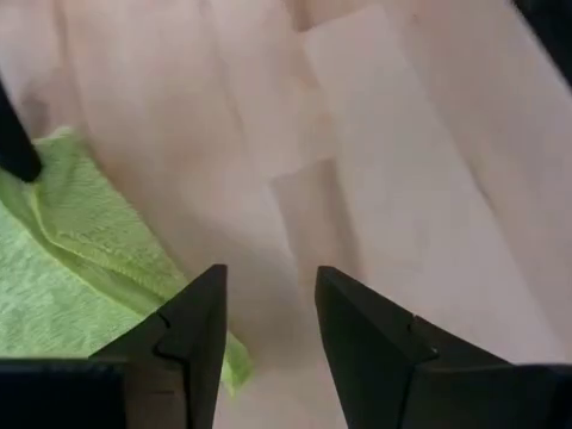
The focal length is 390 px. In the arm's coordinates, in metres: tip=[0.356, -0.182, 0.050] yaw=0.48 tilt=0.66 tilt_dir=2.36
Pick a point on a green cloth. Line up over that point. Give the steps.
Green cloth: at (28, 272)
Going straight down, the gripper lands at: (300, 299)
Error right in the image ≈ -0.135 m
Error up in the image ≈ 0.015 m
Image right, in the arm's axes = (cos(yaw), sin(yaw)) = (cos(0.48), sin(0.48)) = (0.887, 0.462)
Image up, in the arm's axes = (-sin(yaw), cos(yaw)) = (-0.462, 0.887)
Move = error right · image right + error up · image up = -0.135 · (0.887, 0.462) + 0.015 · (-0.462, 0.887) = (-0.127, -0.049) m
Goal = tip + move = (0.356, -0.182) + (-0.127, -0.049) = (0.229, -0.231) m
Distance to move = √((-0.127)² + (-0.049)²) = 0.136 m
Lined up before moving (within 0.02 m)? 0.136 ≥ 0.02, so no
